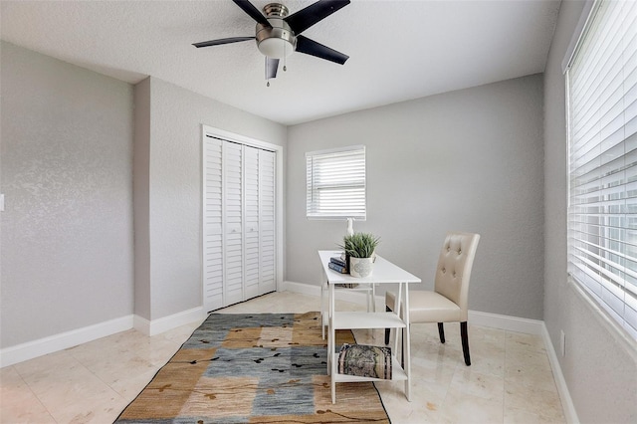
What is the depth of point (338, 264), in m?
2.037
